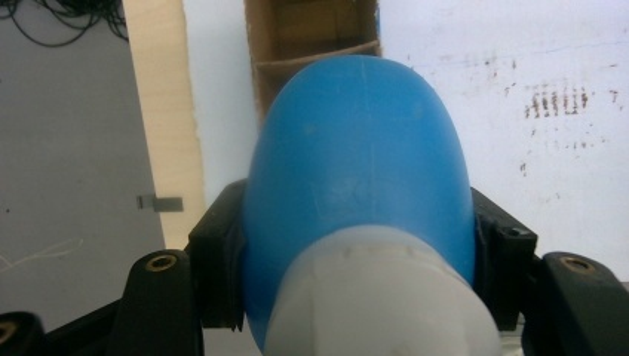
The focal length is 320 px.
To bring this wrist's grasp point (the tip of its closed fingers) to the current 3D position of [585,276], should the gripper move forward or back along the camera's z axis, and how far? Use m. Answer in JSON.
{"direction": "back", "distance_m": 0.050}

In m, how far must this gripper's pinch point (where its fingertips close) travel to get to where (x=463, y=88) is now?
0.35

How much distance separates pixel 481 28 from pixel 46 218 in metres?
1.51

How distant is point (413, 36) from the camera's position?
0.39 metres

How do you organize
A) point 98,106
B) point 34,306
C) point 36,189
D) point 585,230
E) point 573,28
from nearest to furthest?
point 573,28 < point 585,230 < point 98,106 < point 36,189 < point 34,306

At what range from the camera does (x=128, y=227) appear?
118.4 centimetres

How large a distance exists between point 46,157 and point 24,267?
461 millimetres

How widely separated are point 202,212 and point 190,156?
3.26 inches

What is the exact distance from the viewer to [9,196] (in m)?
1.21

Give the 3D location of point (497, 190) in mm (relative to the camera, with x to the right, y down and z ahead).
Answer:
(234, 16, 411)

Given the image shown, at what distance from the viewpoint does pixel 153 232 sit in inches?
46.35

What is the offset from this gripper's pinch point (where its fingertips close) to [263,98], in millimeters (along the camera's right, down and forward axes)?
(-51, -72, 145)

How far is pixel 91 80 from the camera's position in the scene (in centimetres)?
110.9

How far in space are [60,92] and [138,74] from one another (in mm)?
964

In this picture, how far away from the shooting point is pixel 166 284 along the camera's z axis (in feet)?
0.20

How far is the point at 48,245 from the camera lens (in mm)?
1228

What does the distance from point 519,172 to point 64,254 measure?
4.933 ft

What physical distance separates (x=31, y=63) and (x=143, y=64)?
1.05m

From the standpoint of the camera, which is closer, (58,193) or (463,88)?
(463,88)

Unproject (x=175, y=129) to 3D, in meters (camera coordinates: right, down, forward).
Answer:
(-0.194, -0.068, 0.447)

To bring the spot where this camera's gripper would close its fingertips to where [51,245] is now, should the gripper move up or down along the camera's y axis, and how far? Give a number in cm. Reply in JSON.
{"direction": "down", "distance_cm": 25.0}

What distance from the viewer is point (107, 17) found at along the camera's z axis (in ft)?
3.52

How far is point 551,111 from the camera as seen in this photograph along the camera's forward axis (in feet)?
1.28

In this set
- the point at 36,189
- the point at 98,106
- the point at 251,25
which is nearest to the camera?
the point at 251,25

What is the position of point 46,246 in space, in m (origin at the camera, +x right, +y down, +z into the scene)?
(-1.033, 0.264, 1.230)

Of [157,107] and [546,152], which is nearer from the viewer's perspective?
[546,152]

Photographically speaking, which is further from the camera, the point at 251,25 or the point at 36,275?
the point at 36,275
